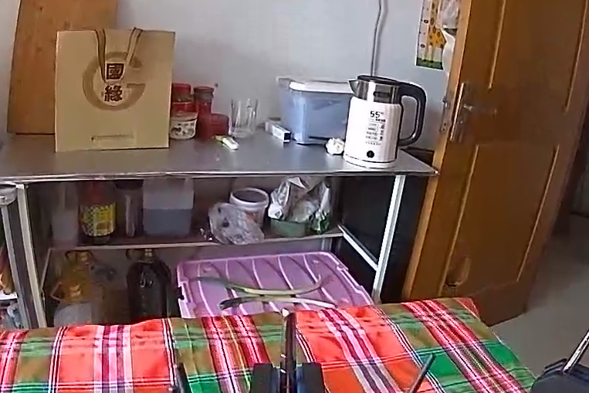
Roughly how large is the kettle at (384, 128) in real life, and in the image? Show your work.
True size ≈ 24.3 cm
Edges: (382, 167), (388, 78)
Apparent size = √((388 − 382)² + (167 − 78)²) = 89 px
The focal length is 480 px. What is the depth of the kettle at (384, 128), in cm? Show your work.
Distance from the camera = focal length × true size ÷ apparent size = 480 × 24.3 ÷ 89 = 131.1 cm
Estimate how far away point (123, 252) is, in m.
1.52
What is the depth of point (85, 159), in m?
1.09
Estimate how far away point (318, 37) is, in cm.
149.4
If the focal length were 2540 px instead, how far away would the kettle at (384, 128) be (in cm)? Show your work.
Distance from the camera = focal length × true size ÷ apparent size = 2540 × 24.3 ÷ 89 = 693.5 cm
